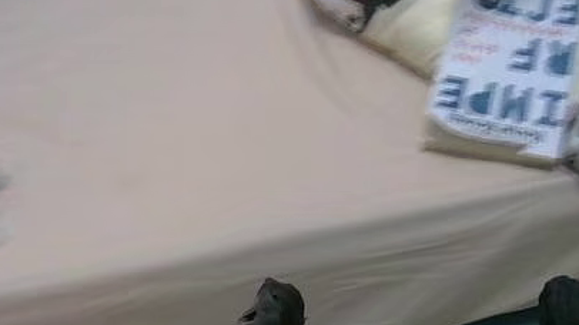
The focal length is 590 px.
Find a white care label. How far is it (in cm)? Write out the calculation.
Position in the image: (506, 64)
Opposite edges: (449, 42), (573, 78)
Apparent size = √((573 - 449)² + (78 - 42)²) = 129 px
Actual size ≈ 13.3 cm
Depth = focal length × actual size / apparent size = 590 × 13.3 / 129 = 60.8 cm
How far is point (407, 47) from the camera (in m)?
0.696
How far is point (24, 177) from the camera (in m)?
0.647
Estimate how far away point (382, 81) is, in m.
0.705
